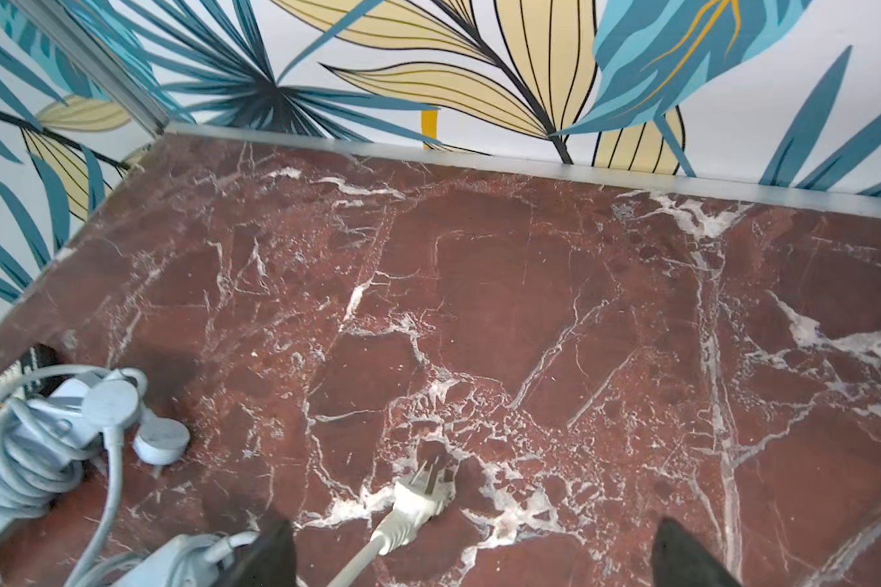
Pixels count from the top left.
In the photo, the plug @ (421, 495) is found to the left of the gripper.
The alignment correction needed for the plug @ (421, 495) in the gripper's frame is 3.4cm to the left and 15.9cm down.
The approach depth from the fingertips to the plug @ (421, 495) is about 14.3cm.
